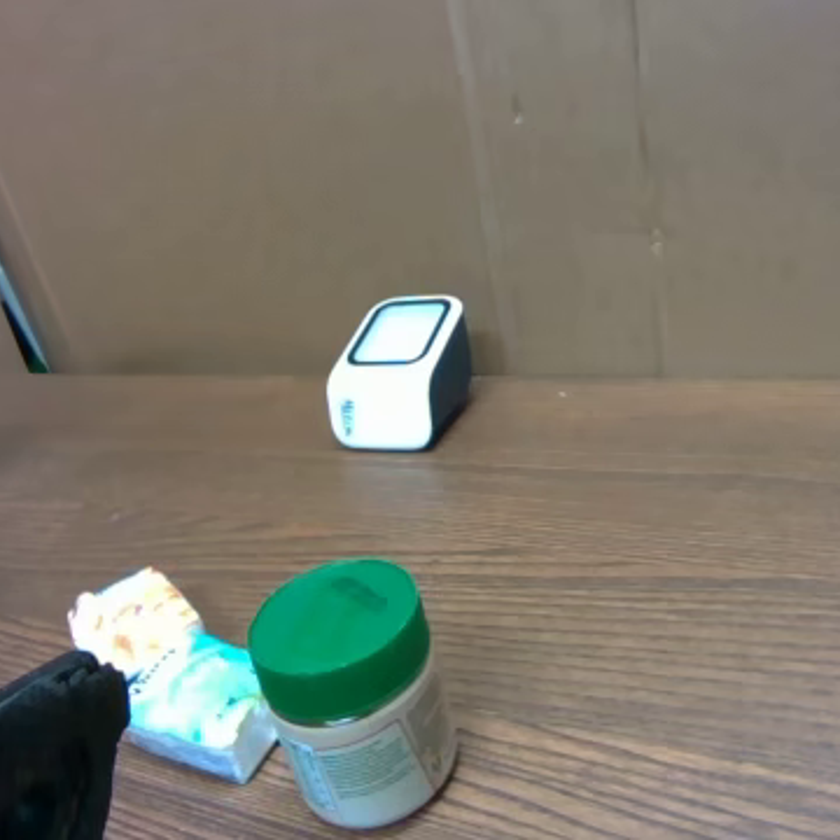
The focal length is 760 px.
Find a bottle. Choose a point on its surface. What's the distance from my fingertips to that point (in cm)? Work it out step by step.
Where the fingertips would meet: pixel (509, 694), depth ≈ 9.5 cm
Bottle: pixel (339, 631), depth ≈ 27.5 cm
Forward = object depth - fingertip depth = 27.5 - 9.5 = 18.0 cm
Right of the fingertips ≈ -6.2 cm
Down from the fingertips ≈ 4.3 cm
Total distance = sqrt(forward^2 + right^2 + down^2) = sqrt(18.0^2 + (-6.2)^2 + 4.3^2) = 19.5 cm
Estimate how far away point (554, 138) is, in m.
0.60
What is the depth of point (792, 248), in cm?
56.2
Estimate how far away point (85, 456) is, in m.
0.69
